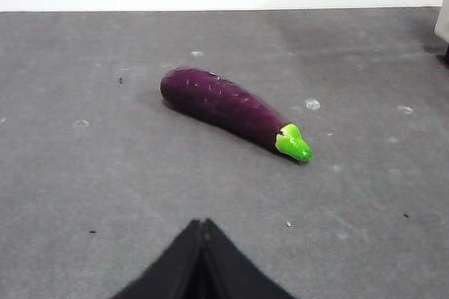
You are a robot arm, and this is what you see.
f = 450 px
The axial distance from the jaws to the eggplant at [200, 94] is 30.1 cm.
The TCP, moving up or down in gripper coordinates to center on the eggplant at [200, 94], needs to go 3.2 cm down.
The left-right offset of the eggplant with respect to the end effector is 0.1 cm to the left.
